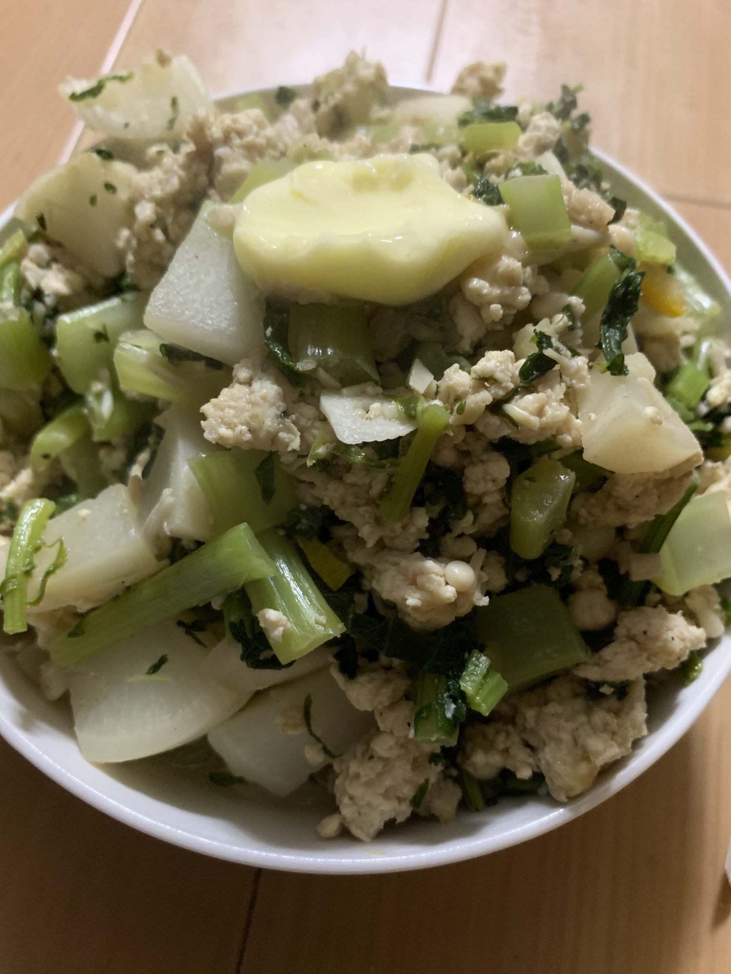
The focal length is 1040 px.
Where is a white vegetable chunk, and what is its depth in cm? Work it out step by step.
Pixel: (145, 699)
Opposite edges: (75, 717), (246, 693)
Size in pixels = sqrt((246 - 75)**2 + (717 - 693)**2) = 173 px
True size ~ 3.0 cm
Distance from the camera = focal length * true size / size in pixels = 1040 * 3.0 / 173 = 18.0 cm
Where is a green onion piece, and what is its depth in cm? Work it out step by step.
Pixel: (165, 594)
Opposite edges: (50, 656), (259, 545)
Size in pixels = sqrt((259 - 50)**2 + (656 - 545)**2) = 237 px
True size ~ 4.0 cm
Distance from the camera = focal length * true size / size in pixels = 1040 * 4.0 / 237 = 17.6 cm
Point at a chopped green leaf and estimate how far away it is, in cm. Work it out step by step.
Pixel: (311, 731)
Opposite edges: (305, 697), (330, 759)
Size in pixels = sqrt((330 - 305)**2 + (759 - 697)**2) = 67 px
True size ~ 1.2 cm
Distance from the camera = focal length * true size / size in pixels = 1040 * 1.2 / 67 = 18.6 cm
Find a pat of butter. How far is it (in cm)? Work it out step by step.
Pixel: (362, 231)
Opposite edges: (234, 233), (505, 227)
Size in pixels = sqrt((505 - 234)**2 + (233 - 227)**2) = 271 px
True size ~ 4.5 cm
Distance from the camera = focal length * true size / size in pixels = 1040 * 4.5 / 271 = 17.3 cm
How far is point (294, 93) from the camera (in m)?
0.230
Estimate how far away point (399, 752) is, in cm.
17.7
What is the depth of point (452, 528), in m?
0.177
